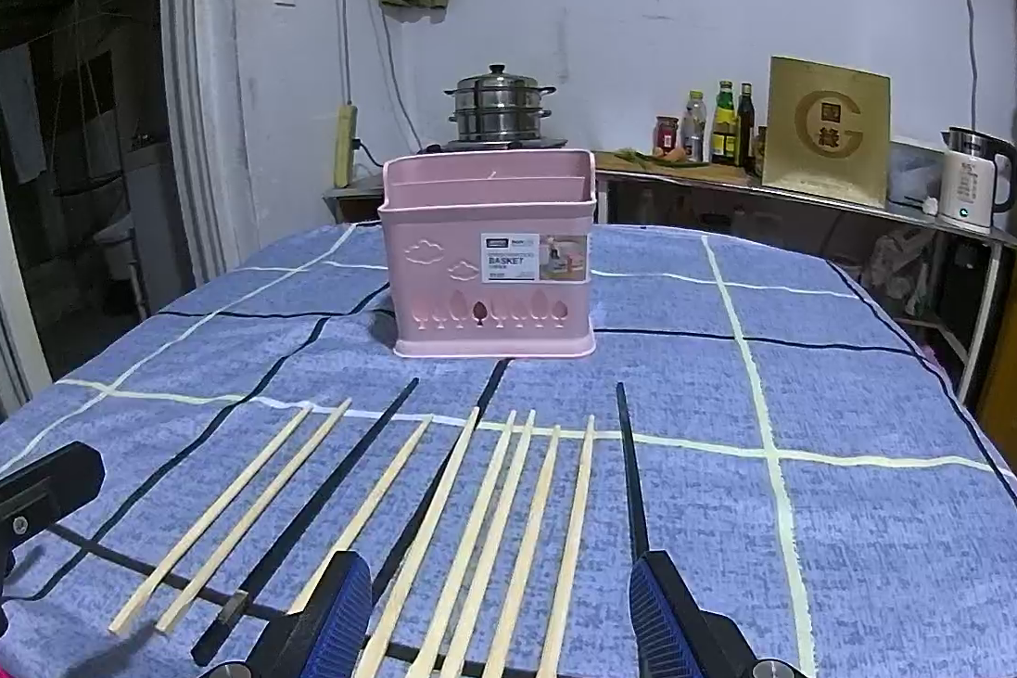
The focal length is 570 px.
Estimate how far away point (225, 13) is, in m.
0.971
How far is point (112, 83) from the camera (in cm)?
205.7
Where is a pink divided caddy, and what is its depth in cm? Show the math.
Pixel: (487, 232)
Opposite edges: (387, 253), (588, 253)
Size in the image = 588 - 387 = 201 px
True size ≈ 13.6 cm
Distance = focal length · true size / size in the image = 570 · 13.6 / 201 = 38.6 cm
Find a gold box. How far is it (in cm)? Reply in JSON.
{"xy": [826, 114], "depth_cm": 94.7}
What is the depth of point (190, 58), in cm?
101.4
